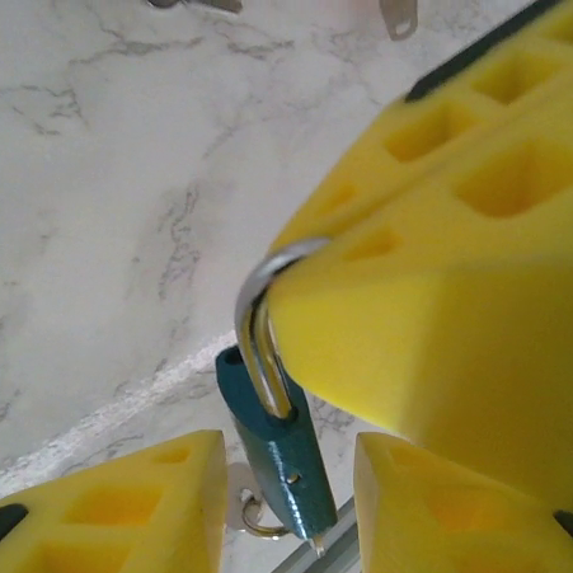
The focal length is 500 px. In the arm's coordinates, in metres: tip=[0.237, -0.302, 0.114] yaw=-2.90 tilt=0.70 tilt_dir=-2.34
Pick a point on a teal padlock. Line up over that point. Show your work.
Teal padlock: at (278, 458)
Spot straight below the gripper: (291, 457)
Error right in the picture ~ -0.008 m
Error up in the picture ~ 0.005 m
Picture right, in the arm's axes = (cos(yaw), sin(yaw)) = (cos(-2.90), sin(-2.90)) = (-0.971, -0.239)
Picture up, in the arm's axes = (-sin(yaw), cos(yaw)) = (0.239, -0.971)
Move = error right * picture right + error up * picture up = -0.008 * (-0.971, -0.239) + 0.005 * (0.239, -0.971) = (0.009, -0.003) m
Target = tip + move = (0.237, -0.302) + (0.009, -0.003) = (0.246, -0.305) m
Distance to move = sqrt(0.009**2 + (-0.003)**2) = 0.009 m
Lined up to begin with (within 0.02 m)? 0.009 < 0.02, so yes
